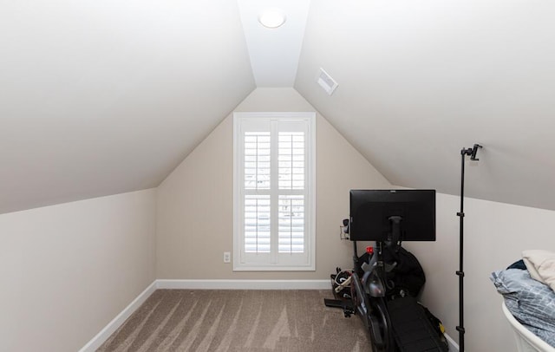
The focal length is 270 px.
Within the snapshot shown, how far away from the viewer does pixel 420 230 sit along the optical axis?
1827mm

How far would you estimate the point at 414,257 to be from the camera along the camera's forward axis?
2.57 metres

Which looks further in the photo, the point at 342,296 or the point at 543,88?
the point at 342,296

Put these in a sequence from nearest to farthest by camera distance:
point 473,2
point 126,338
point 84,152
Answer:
point 473,2 → point 84,152 → point 126,338

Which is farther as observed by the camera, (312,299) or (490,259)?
(312,299)

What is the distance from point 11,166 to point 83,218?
3.11 ft

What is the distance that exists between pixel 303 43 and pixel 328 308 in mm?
2532

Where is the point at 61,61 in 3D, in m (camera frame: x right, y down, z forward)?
(-0.79, -0.42, 0.98)

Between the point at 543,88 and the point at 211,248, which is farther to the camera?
the point at 211,248

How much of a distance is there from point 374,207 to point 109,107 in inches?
66.7

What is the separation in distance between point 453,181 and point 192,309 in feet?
8.79

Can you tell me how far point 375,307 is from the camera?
2.04m

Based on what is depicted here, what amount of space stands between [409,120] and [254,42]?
4.26 ft

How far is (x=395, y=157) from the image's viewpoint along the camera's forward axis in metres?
2.40

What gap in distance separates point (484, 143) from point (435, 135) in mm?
304

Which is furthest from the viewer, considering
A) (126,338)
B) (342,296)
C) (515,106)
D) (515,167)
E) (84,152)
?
(342,296)

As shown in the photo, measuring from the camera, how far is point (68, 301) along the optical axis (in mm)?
1915

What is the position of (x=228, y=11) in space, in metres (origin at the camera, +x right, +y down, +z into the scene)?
(-0.29, -0.97, 1.60)

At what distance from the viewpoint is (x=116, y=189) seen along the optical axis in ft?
7.86

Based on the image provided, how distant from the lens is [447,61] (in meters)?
1.12

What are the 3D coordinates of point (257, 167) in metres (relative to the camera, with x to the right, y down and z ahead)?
(-0.25, -0.10, 3.28)

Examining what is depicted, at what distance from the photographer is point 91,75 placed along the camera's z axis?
44.8 inches

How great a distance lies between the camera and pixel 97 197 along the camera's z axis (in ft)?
7.27
